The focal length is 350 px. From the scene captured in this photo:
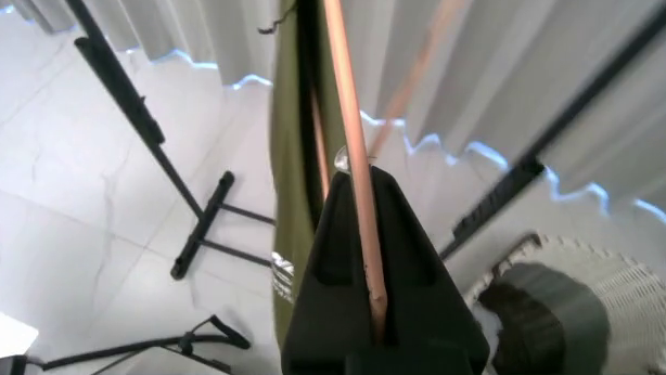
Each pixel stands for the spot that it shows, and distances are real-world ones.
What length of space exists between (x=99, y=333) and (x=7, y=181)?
698 mm

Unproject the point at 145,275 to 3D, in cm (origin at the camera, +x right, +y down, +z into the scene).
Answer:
(-60.0, 28.3, 111.7)

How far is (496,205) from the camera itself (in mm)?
591

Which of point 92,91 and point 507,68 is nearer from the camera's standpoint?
point 507,68

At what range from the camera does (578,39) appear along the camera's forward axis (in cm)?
90.8

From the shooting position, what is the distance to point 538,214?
1.298 m

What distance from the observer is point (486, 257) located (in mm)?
1204

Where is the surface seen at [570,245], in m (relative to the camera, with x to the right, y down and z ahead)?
(0.520, 0.127, 0.765)

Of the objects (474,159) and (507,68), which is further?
(474,159)

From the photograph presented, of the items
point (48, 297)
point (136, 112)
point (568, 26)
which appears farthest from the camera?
point (48, 297)

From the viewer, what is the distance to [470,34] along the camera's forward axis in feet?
3.197

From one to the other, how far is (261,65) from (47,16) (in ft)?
3.319

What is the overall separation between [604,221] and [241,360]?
53.97 inches

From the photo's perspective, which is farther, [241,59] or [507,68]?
[241,59]

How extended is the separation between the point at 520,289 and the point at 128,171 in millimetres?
1370

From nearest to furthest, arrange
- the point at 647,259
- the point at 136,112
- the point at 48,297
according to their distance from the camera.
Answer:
the point at 136,112 → the point at 48,297 → the point at 647,259

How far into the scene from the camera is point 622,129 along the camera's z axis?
3.471ft

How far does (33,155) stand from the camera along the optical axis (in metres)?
1.298

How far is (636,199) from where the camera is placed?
4.113 ft

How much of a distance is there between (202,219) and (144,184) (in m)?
0.299

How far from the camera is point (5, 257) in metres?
1.113

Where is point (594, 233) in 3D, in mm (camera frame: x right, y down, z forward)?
(964, 170, 1281)

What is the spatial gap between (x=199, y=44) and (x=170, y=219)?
0.749 metres
